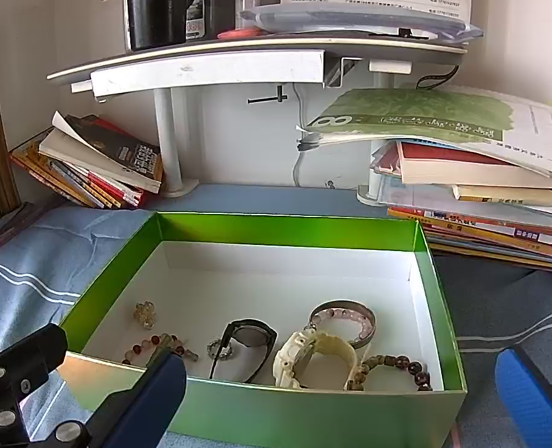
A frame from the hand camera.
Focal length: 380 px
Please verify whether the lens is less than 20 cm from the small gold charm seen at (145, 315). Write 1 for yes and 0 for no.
0
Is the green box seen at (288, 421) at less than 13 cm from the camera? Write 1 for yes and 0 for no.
0
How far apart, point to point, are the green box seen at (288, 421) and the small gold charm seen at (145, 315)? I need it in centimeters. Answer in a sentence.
My estimate is 19.0 cm.
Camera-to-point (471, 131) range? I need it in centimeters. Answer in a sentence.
I'd say 30.7 cm.
